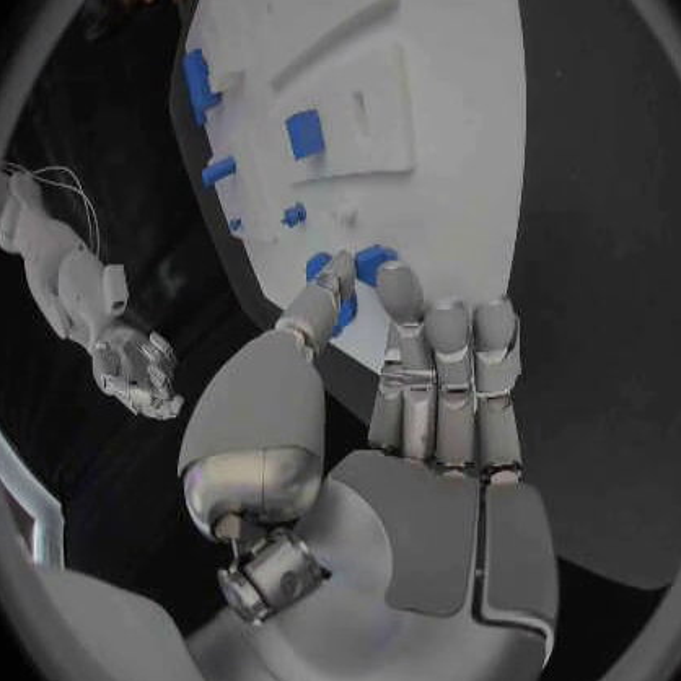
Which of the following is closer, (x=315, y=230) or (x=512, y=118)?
(x=512, y=118)

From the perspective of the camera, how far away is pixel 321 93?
0.096 meters

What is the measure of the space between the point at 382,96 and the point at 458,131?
0.039 meters

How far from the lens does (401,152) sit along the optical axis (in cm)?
8.9

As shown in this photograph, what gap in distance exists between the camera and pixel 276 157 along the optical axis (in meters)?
0.168

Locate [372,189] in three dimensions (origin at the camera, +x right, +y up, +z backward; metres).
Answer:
(0.018, 0.073, -0.121)

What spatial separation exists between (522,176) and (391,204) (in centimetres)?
7.3

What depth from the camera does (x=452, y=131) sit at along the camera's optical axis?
0.072 m

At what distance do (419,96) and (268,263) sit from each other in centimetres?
28.5

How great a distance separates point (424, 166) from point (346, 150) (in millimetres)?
47

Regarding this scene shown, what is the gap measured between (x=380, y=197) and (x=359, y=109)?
44mm

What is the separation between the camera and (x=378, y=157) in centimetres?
9.8

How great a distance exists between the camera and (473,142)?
0.068m

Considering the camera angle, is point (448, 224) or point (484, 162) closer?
point (484, 162)

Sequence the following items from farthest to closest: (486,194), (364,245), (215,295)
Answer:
(215,295), (364,245), (486,194)

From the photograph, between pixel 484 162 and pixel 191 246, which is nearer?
pixel 484 162

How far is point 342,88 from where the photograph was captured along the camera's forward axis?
87mm

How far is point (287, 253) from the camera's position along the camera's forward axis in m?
0.250

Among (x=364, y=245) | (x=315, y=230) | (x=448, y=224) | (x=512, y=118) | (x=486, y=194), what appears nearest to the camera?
(x=512, y=118)

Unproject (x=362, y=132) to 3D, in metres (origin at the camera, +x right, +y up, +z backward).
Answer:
(0.010, 0.088, -0.096)

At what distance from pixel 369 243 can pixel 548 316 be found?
12.1 centimetres

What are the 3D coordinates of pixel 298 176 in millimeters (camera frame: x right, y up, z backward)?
(-35, 102, -154)

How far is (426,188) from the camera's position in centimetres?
9.7
